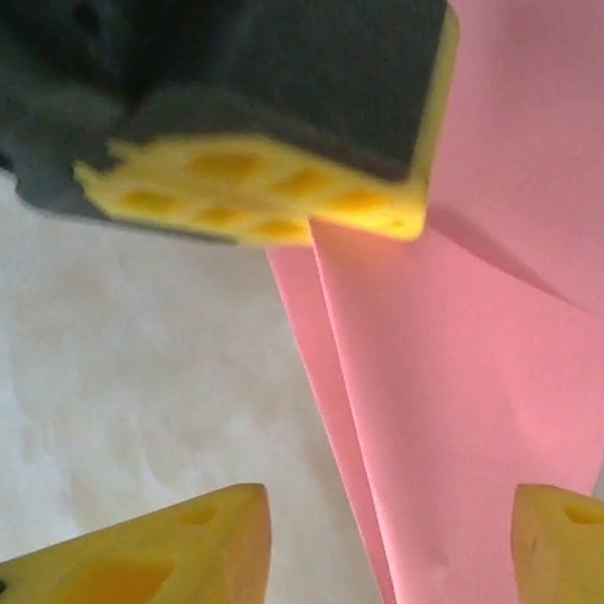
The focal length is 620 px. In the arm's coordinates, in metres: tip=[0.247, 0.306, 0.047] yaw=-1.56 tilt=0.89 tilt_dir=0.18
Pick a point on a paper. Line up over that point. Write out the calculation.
Paper: at (483, 402)
Spot straight below the gripper: (428, 526)
Offset right in the picture ≈ 0.013 m
Offset up in the picture ≈ 0.025 m
Picture right, in the arm's axes = (cos(yaw), sin(yaw)) = (cos(-1.56), sin(-1.56)) = (0.011, -1.000)
Picture up, in the arm's axes = (-sin(yaw), cos(yaw)) = (1.000, 0.011)
Move = offset right × picture right + offset up × picture up = 0.013 × (0.011, -1.000) + 0.025 × (1.000, 0.011) = (0.025, -0.013) m
Target = tip + move = (0.247, 0.306) + (0.025, -0.013) = (0.272, 0.293) m
Length of the move = √(0.025² + (-0.013)²) = 0.028 m
Lined up before the move (within 0.02 m)? 0.028 ≥ 0.02, so no
